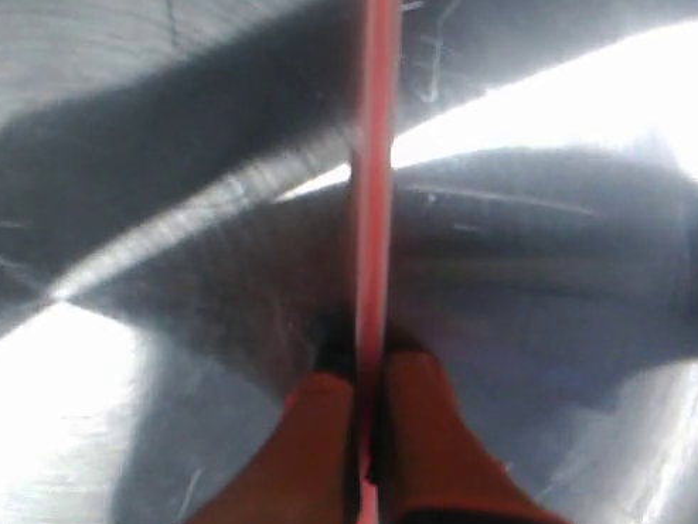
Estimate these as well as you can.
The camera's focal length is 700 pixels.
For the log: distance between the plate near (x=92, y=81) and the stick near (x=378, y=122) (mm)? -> Straight line: 41 mm.
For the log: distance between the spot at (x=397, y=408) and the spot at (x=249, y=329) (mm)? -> Straight line: 30 mm.
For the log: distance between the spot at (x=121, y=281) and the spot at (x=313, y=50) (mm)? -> Straight line: 46 mm.
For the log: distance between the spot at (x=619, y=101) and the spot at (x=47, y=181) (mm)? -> Straight line: 85 mm.
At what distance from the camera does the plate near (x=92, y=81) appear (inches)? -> Depth: 3.9 in.
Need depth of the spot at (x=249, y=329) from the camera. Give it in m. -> Its depth is about 0.113 m.
